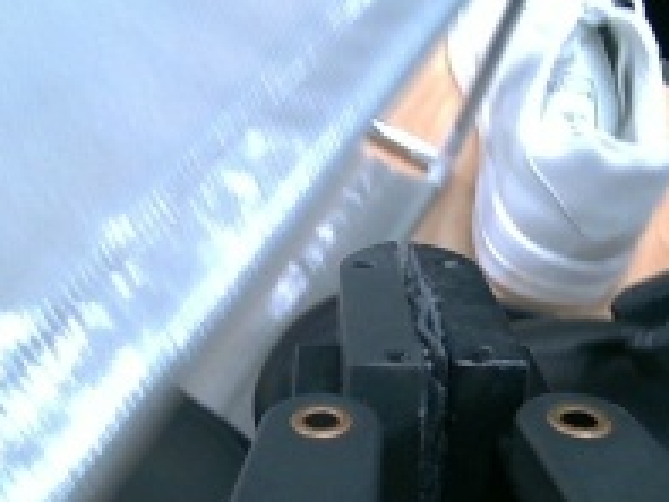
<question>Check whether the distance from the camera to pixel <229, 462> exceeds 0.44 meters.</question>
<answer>no</answer>
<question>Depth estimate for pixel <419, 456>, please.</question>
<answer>8 centimeters</answer>
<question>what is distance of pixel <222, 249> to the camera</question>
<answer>14 centimeters</answer>
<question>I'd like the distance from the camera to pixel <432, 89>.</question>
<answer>48 centimeters</answer>
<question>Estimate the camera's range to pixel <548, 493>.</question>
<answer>6 centimeters</answer>
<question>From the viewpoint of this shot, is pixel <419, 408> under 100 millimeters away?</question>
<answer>yes</answer>
